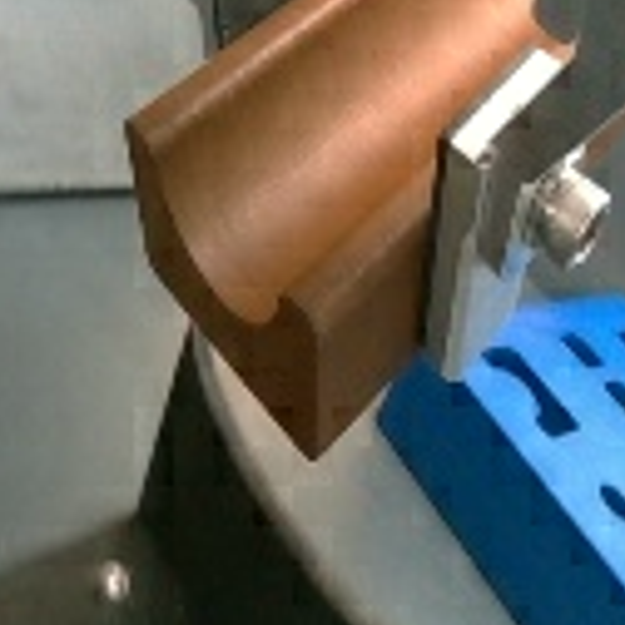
Query: I want to know how far the point at 483,483 is from the camera. Tell me briefly.
Result: Roughly 357mm from the viewpoint.
Query: Guess how far the point at 136,458 is from the lens. Tell me briefly.
Result: Looks like 315mm.
Query: Where along the depth axis is the point at 483,582, counting from the camera? Tell me briefly.
Result: I'd say 355mm.
Query: Measure the point at 538,493 to the point at 493,538, straight line. Tell me briefly.
Result: Roughly 30mm.
Query: Using depth, how far is the point at 265,151 from the point at 483,483? Tell me briefly.
Result: Looks like 244mm.
Query: Which is farther from the spot the photo was taken from, the point at 181,478 or the point at 493,538? Tell me briefly.
Result: The point at 493,538 is further.
Query: From this vantage point, how far off is the point at 265,151? Tell me briefly.
Result: About 145mm.
